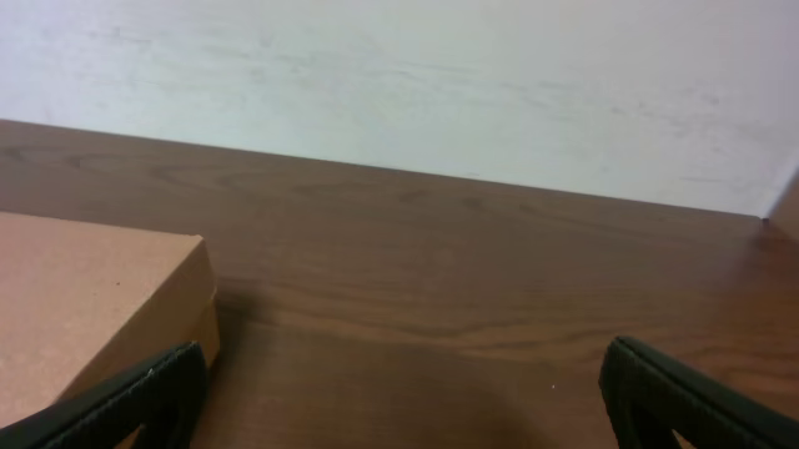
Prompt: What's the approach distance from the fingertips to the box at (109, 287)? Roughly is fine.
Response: Around 0.09 m forward.

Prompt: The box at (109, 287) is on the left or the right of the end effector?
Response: Left.

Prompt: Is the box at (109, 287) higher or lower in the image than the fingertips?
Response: The box at (109, 287) is higher in the image.

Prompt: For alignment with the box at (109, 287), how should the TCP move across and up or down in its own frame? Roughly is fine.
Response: It's 0.14 m left and 0.04 m down in the gripper's frame.

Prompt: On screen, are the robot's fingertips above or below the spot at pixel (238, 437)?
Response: The robot's fingertips appear above the spot at pixel (238, 437) in the 2D image.

